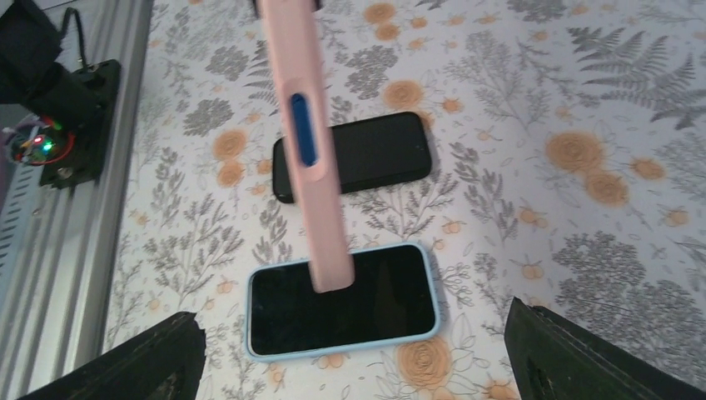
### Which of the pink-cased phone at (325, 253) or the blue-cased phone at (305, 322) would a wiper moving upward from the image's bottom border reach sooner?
the blue-cased phone

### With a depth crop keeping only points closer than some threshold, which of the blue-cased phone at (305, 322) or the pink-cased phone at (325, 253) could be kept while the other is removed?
the pink-cased phone

